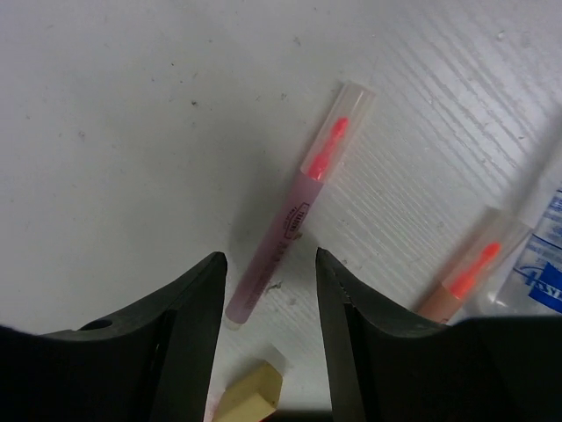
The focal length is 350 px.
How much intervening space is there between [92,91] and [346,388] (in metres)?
0.15

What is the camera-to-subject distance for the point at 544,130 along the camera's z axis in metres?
0.13

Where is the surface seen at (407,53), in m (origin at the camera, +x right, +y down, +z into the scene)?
(0.047, -0.060, 0.128)

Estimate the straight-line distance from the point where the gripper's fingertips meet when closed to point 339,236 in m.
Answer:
0.03

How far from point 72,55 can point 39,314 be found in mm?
136

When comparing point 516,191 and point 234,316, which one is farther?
point 234,316

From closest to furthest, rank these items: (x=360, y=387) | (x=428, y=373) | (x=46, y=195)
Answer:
(x=428, y=373), (x=360, y=387), (x=46, y=195)

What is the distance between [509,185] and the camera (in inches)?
5.30

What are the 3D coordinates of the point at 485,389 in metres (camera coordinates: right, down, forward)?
(0.019, 0.016, 0.032)

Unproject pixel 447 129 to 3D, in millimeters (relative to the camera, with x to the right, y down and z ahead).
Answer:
(63, -32, 133)

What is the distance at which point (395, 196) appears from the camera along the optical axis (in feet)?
0.47

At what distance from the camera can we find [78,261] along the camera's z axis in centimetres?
17.5

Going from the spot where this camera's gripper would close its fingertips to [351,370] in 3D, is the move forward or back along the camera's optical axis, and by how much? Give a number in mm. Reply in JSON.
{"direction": "back", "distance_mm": 73}

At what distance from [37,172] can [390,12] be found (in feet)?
0.56

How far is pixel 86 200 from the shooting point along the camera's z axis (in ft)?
0.54

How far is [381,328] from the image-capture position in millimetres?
65

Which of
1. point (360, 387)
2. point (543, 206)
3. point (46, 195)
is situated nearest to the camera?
point (360, 387)

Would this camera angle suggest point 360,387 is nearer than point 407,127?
Yes

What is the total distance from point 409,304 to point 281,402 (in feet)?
0.28

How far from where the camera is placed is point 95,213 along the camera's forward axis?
0.17 meters

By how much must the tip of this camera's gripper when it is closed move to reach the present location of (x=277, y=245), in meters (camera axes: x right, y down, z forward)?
(0.003, -0.005, 0.005)

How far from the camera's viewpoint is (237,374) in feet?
0.58

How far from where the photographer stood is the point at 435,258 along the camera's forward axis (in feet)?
0.48

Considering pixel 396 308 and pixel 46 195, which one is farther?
pixel 46 195

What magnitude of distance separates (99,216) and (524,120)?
18.6 centimetres

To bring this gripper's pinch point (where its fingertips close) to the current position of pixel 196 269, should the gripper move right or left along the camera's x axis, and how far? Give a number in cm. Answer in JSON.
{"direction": "left", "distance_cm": 2.5}

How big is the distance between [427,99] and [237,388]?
0.16m
